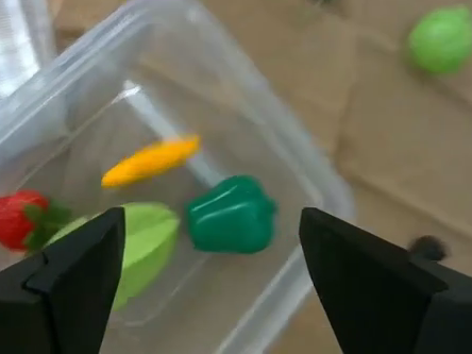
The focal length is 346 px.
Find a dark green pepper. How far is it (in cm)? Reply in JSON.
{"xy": [231, 216], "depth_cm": 20.5}
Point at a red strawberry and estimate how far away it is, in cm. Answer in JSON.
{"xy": [11, 215], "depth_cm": 17.4}
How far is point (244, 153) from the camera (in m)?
0.249
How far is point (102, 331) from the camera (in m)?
0.086
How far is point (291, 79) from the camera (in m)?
0.264
